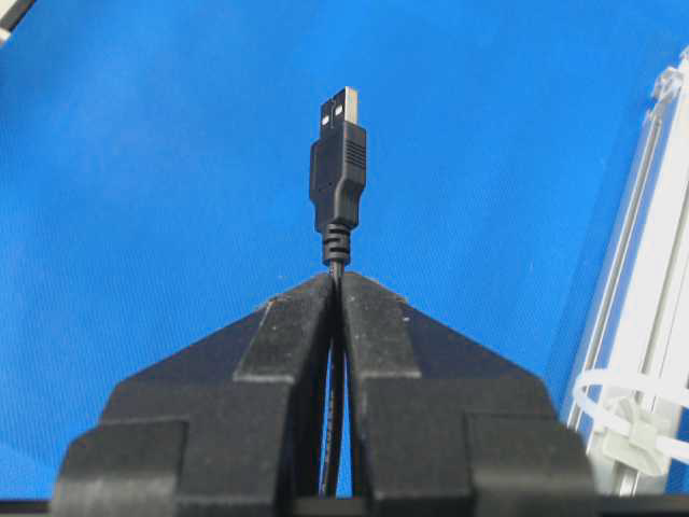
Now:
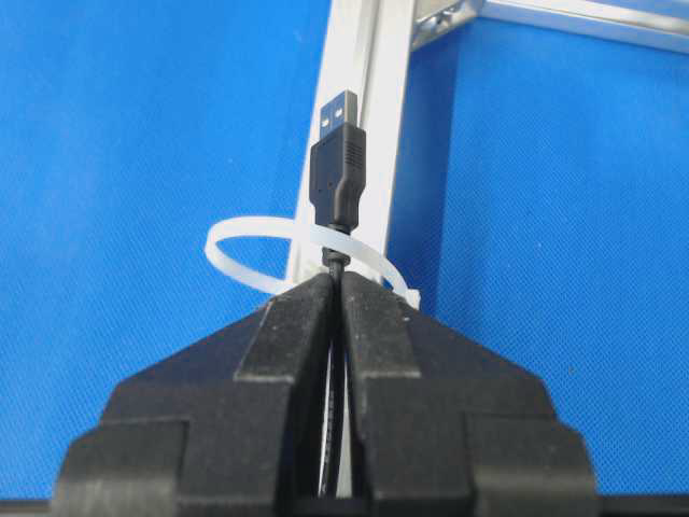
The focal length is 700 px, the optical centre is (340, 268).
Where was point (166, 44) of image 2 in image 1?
[489, 143]
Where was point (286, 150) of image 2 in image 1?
[582, 270]
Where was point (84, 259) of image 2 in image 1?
hidden
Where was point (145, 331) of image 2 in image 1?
hidden
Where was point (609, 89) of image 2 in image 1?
out of view
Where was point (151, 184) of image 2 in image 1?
[462, 274]
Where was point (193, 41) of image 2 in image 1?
[512, 146]
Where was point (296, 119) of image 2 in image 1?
[593, 242]
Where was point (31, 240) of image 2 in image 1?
hidden
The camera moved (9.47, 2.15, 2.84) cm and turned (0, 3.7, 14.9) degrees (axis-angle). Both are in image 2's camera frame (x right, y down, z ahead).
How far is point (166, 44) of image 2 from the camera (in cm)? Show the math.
Match in image 1: (489, 143)
Lens distortion: small
Without the rotation = (489, 143) rotated by (0, -3.7, -14.9) degrees = (406, 116)
Parallax in x = 406 − 166 = 240 px
Pixels from centre = 406 − 340 = 66 px
Depth = (focal length × move right − pixels from centre × move ahead) ÷ parallax = (700 × 9.47 − 66 × 2.84) ÷ 240 = (6629 − 187.44) ÷ 240 = 6441.56 ÷ 240 = 26.8 cm
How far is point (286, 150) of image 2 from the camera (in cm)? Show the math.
Match in image 1: (582, 270)
Lens distortion: small
Without the rotation = (582, 270) rotated by (0, -3.7, -14.9) degrees = (526, 215)
Parallax in x = 526 − 286 = 240 px
Pixels from centre = 526 − 340 = 186 px
Depth = (focal length × move right − pixels from centre × move ahead) ÷ parallax = (700 × 9.47 − 186 × 2.84) ÷ 240 = (6629 − 528.24) ÷ 240 = 6100.76 ÷ 240 = 25.4 cm
